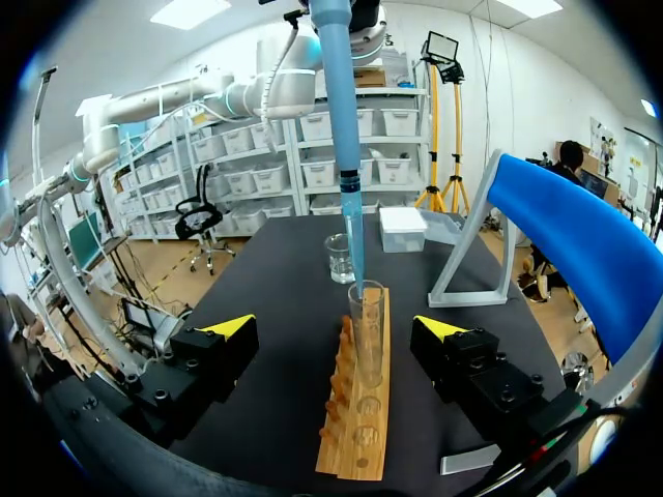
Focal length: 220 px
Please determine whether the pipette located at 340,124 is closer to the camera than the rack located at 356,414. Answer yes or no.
yes
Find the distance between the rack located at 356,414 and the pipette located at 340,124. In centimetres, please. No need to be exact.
21 cm
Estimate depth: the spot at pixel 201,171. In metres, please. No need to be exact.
1.71 m
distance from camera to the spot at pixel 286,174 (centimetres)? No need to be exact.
192 cm
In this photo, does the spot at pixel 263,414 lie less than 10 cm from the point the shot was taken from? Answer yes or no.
no
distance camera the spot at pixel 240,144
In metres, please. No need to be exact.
1.75 m
